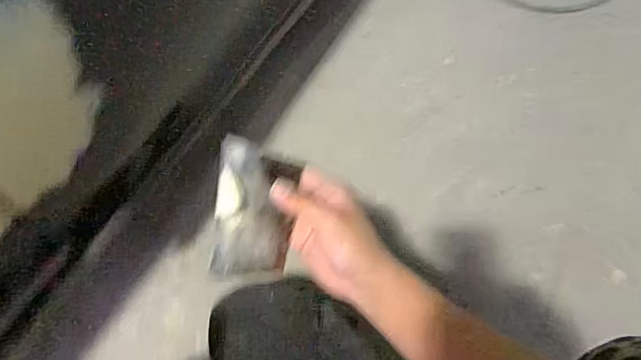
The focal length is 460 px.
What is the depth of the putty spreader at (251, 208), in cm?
41.6
